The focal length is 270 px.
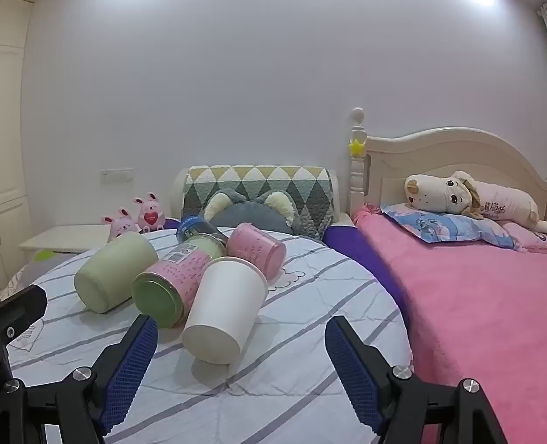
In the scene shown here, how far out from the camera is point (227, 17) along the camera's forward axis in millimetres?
1063

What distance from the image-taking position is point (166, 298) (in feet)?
0.79

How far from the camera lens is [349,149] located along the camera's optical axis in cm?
124.4

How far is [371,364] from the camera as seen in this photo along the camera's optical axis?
76mm

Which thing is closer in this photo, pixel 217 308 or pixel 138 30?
pixel 217 308

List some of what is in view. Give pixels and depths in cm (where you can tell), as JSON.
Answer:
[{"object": "pale green cup", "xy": [114, 272], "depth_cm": 27.1}, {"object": "plush dog", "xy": [464, 195], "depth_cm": 101.0}, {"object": "pink cup", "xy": [256, 252], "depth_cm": 35.3}, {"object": "pink label", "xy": [189, 271], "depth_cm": 27.4}, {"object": "pink bed", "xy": [486, 300]}]

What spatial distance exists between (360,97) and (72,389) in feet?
4.55

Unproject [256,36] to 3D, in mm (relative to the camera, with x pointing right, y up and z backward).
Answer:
(-53, 912, -1097)

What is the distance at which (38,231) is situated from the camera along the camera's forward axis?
147.7 cm

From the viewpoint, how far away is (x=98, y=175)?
4.415ft

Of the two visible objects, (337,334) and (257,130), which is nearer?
(337,334)

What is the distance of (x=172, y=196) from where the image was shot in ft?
3.90

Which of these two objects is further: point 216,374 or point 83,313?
point 83,313

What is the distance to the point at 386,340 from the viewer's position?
0.24 m

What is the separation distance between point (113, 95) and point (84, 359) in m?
1.49

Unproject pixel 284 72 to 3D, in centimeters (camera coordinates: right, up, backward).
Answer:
(7.4, 71.8, -115.4)

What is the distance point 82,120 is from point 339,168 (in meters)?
1.49

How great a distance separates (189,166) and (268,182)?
0.45 meters
